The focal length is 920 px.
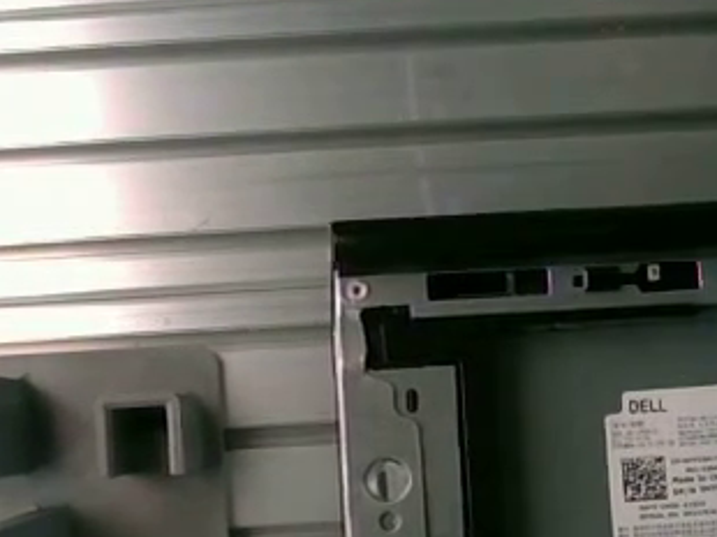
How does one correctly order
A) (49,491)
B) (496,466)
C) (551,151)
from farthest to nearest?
1. (551,151)
2. (49,491)
3. (496,466)

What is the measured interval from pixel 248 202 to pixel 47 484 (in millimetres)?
139

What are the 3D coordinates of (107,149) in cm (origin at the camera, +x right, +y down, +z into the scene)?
(-10.3, -4.8, 37.9)

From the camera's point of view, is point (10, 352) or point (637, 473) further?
point (10, 352)

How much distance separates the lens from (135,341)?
0.367 m

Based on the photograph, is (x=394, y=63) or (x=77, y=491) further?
(x=394, y=63)

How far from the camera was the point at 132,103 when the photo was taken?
15.05 inches

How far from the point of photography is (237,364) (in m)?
0.367

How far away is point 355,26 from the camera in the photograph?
0.390 metres

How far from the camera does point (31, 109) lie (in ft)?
1.250

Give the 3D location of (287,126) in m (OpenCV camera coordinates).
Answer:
(-0.029, -0.057, 0.382)

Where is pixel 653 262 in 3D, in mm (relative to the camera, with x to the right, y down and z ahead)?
(65, -1, 206)

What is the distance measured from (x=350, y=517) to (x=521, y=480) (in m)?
0.042

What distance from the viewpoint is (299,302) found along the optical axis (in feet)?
1.218

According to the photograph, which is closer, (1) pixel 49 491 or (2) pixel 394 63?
(1) pixel 49 491

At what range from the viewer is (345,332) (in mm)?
202

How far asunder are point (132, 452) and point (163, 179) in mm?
112

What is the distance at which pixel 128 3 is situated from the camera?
0.389 metres

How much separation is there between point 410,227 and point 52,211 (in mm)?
219

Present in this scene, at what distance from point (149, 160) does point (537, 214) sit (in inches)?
8.47

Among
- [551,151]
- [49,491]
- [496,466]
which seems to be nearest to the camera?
[496,466]

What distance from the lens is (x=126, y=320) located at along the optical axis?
0.368 meters

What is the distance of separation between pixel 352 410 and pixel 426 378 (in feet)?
0.058
